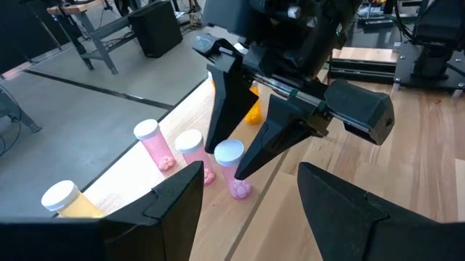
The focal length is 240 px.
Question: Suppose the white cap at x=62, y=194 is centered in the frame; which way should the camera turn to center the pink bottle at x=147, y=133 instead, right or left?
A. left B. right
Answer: B

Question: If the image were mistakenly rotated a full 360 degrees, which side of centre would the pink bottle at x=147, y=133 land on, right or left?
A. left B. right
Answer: A

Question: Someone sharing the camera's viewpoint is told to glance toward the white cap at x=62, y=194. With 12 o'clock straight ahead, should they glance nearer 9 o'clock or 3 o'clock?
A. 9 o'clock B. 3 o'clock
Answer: A

